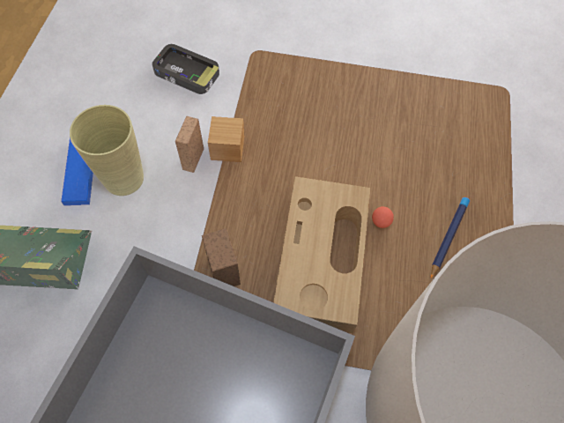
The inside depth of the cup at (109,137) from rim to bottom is 9.8 cm.
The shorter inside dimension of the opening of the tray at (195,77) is 3.7 cm.
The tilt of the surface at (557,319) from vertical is 2 degrees.
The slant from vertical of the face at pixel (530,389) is 90 degrees.
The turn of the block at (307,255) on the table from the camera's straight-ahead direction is 6 degrees.
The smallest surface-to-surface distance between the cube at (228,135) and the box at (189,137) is 1.0 cm.
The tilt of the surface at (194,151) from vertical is 0 degrees.
